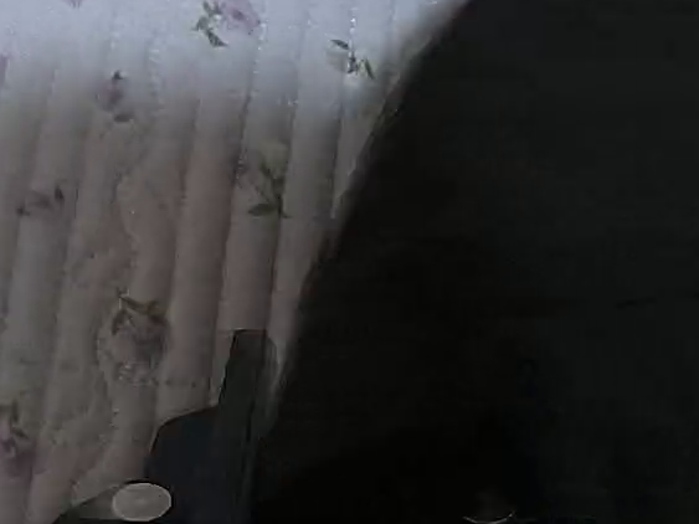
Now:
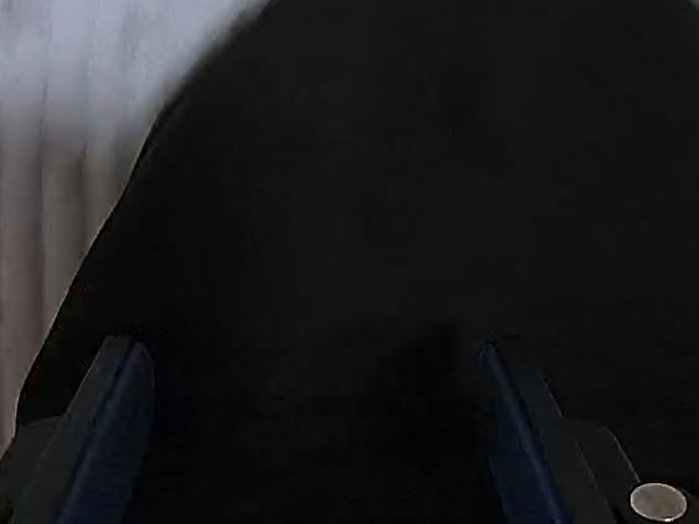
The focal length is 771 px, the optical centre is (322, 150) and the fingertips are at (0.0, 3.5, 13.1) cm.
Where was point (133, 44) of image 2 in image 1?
[346, 47]
